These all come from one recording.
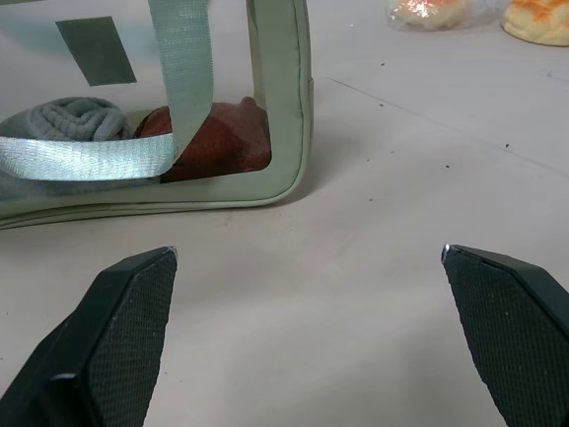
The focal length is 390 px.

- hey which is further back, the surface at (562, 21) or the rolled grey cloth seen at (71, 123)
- The surface at (562, 21).
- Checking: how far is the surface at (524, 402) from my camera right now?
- About 7.1 cm.
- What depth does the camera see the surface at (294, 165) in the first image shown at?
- About 22.7 cm.
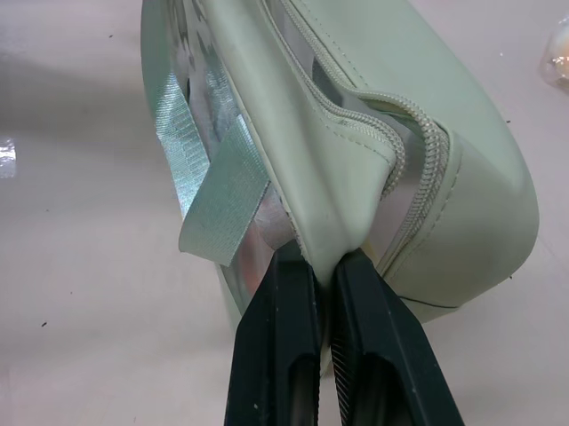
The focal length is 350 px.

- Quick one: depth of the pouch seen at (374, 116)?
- About 9.1 cm.
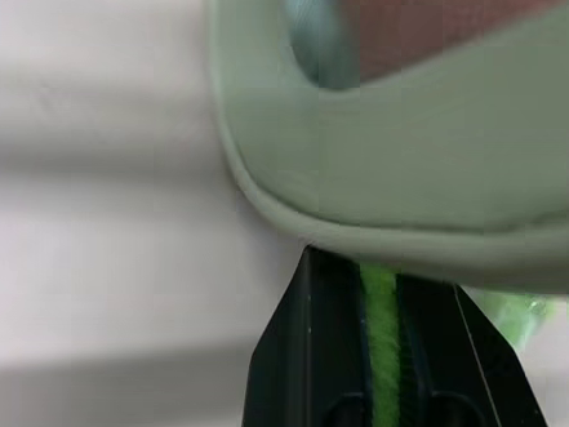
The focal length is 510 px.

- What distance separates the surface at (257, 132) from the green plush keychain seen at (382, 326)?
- About 4.4 cm.
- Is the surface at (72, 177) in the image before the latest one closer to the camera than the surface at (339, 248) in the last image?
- No.
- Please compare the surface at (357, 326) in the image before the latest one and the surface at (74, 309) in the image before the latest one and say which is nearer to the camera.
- The surface at (357, 326) in the image before the latest one.
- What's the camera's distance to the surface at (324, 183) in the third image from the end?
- About 25.4 cm.
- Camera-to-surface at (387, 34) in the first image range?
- About 43.4 cm.
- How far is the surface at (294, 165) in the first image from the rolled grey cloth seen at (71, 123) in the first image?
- About 13.7 cm.
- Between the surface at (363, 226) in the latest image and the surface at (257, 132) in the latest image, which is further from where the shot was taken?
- The surface at (257, 132) in the latest image.
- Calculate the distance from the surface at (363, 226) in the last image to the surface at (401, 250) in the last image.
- About 0.6 cm.
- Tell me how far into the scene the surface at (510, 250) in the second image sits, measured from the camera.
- About 10.4 cm.
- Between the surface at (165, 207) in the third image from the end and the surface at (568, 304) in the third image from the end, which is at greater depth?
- The surface at (165, 207) in the third image from the end.
